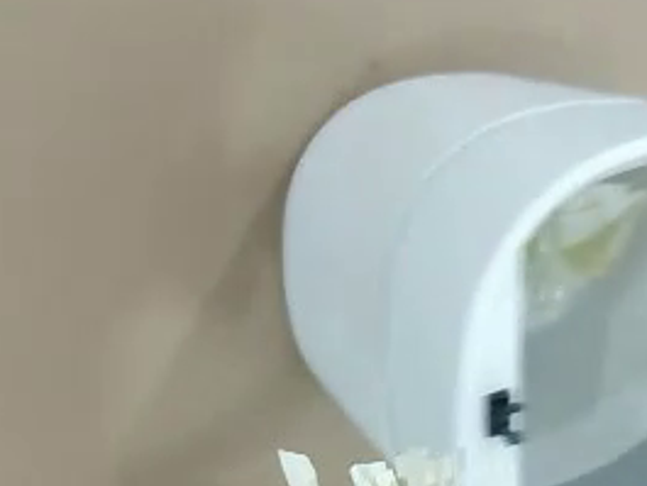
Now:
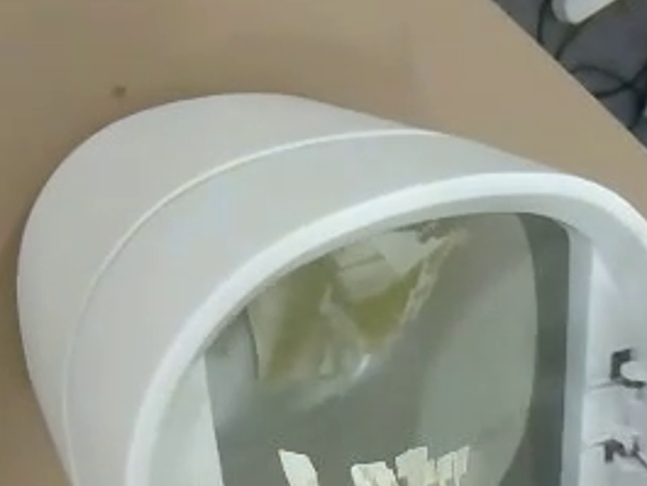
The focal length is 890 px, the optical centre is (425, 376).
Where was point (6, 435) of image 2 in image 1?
[254, 350]
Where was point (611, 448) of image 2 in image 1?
out of view
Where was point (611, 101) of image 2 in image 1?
out of view
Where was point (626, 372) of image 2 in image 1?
out of view
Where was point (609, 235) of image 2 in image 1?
out of view
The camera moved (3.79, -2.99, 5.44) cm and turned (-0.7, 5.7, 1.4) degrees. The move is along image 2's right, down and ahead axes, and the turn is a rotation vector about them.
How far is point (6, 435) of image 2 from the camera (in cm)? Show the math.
In image 1: (254, 350)
Lens distortion: too large to triangulate
Depth ~ 26.0 cm
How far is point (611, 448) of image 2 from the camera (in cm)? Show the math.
In image 1: out of view, so can't triangulate
Depth ~ 21.4 cm
